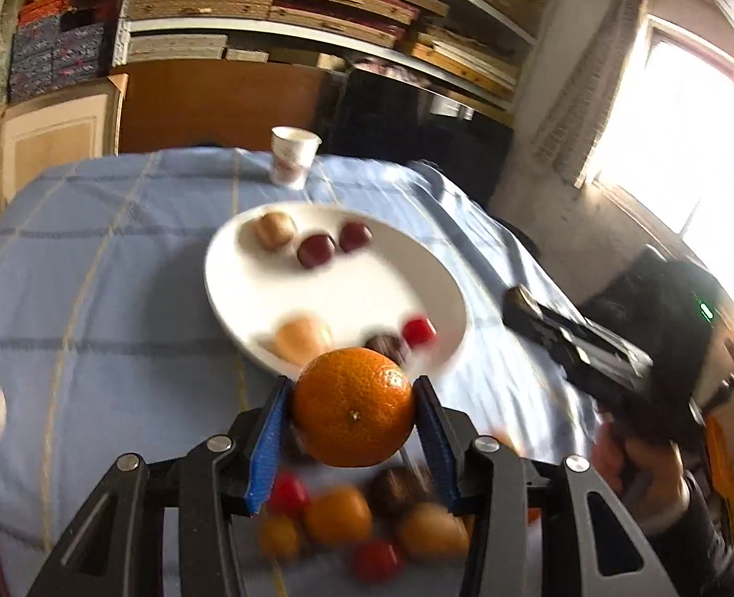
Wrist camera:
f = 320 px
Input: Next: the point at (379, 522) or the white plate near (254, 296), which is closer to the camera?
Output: point at (379, 522)
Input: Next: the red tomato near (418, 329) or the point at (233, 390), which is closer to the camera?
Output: point at (233, 390)
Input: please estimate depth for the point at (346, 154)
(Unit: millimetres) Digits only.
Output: 1209
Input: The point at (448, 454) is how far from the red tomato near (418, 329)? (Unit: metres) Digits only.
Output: 0.200
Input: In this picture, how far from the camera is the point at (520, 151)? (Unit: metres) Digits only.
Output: 1.471
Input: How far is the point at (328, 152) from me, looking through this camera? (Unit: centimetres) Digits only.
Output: 118.3
